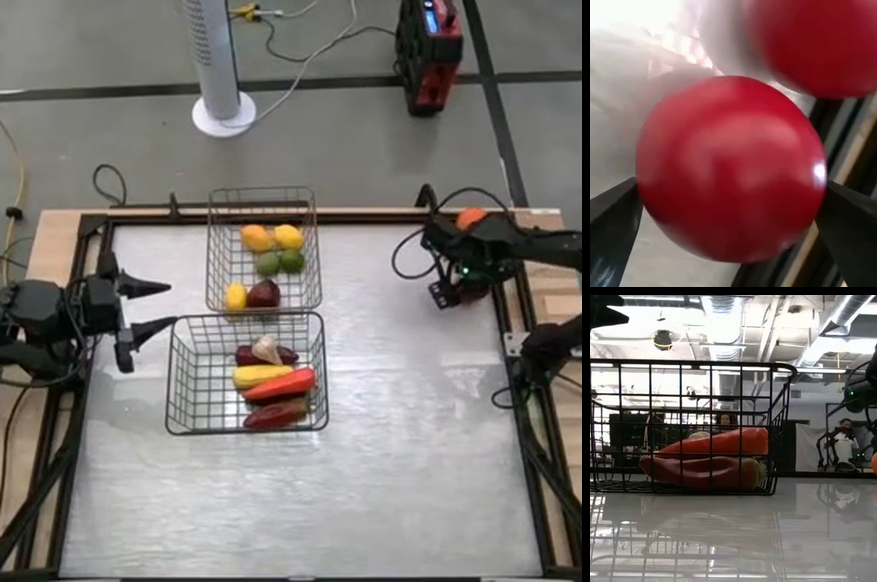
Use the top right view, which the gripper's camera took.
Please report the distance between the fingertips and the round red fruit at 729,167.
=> The fingertips are 3.7 centimeters from the round red fruit at 729,167.
